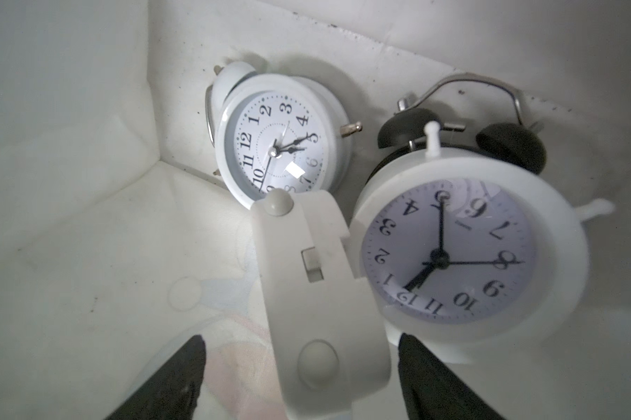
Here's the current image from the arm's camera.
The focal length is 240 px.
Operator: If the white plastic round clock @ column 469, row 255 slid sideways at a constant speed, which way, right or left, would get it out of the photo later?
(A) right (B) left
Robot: (B)
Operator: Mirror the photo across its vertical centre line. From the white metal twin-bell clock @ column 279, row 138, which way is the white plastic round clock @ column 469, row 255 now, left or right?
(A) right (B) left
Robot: (B)
